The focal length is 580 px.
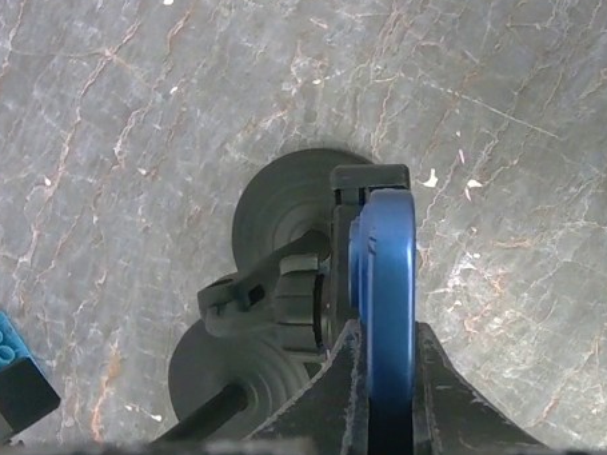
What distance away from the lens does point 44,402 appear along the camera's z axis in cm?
22.7

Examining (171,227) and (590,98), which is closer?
(590,98)

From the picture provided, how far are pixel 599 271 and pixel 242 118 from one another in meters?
0.237

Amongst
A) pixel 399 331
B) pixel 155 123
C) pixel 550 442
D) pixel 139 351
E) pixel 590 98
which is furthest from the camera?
pixel 139 351

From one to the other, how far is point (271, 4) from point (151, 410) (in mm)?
294

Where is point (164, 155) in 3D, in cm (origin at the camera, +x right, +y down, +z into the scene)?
(-8.9, -4.7, 40.7)

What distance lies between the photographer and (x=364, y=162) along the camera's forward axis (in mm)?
347

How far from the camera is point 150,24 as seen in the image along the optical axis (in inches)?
15.69

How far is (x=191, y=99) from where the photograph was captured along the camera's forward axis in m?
0.394

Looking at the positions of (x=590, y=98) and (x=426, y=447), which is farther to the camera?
(x=590, y=98)

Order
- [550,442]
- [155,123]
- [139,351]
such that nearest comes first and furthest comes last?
[550,442]
[155,123]
[139,351]

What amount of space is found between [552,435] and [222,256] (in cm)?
24.2

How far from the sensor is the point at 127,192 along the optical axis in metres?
0.423

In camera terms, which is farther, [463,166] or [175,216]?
[175,216]

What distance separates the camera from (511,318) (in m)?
0.327

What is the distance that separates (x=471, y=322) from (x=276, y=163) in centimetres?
15.4

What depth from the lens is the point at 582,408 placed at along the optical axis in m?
0.316

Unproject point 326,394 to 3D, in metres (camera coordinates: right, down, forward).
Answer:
(0.004, 0.027, 0.094)

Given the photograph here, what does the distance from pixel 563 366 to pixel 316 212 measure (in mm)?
173

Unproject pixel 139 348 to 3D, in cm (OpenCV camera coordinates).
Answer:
(-11.5, 8.8, 43.7)

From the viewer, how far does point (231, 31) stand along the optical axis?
0.376 meters

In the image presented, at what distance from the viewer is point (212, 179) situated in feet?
1.296

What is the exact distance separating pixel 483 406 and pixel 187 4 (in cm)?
35.8
